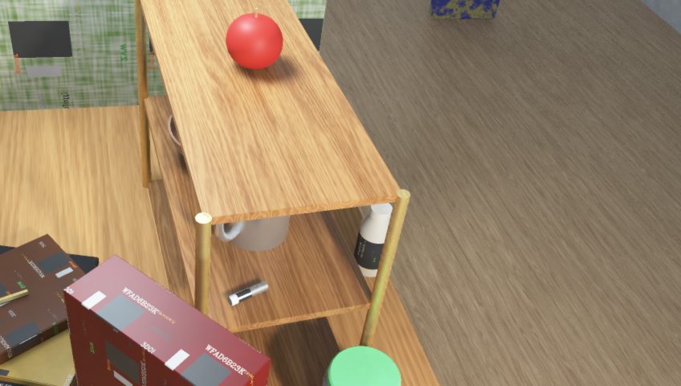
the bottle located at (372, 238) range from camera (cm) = 98.3
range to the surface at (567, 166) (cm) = 248.9
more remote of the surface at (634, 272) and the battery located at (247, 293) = surface at (634, 272)
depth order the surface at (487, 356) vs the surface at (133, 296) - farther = surface at (487, 356)
